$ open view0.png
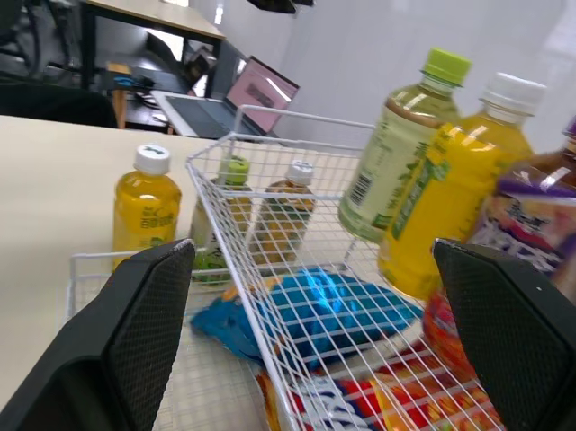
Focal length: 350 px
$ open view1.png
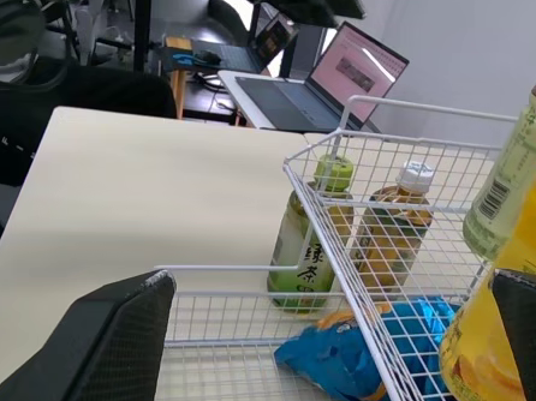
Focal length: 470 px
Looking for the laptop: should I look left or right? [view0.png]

left

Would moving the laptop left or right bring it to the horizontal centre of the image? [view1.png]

left

